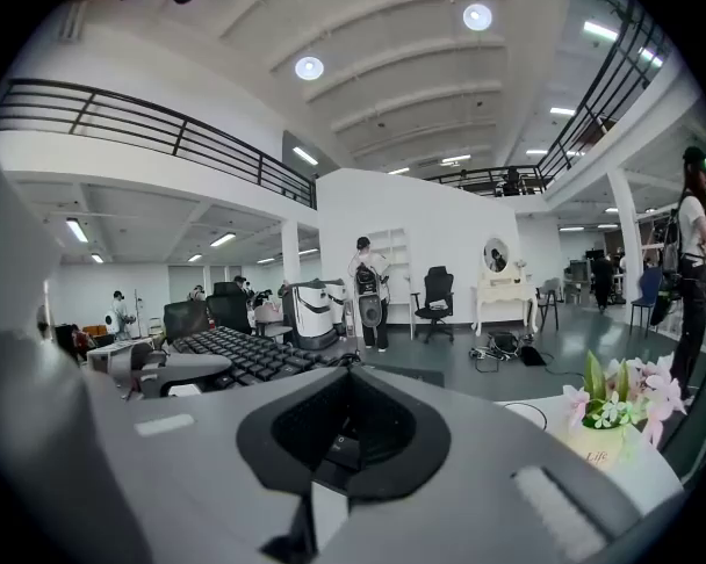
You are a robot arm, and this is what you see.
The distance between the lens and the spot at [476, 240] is 2.51 meters.
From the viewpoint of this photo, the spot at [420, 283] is 2.93 meters away.
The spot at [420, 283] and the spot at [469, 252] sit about 0.98 meters from each other.
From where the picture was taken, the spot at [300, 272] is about 3.28 meters away.
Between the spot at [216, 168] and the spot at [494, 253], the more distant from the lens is the spot at [494, 253].
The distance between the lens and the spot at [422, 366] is 1.77 meters.
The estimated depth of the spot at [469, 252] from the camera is 2.58 meters.
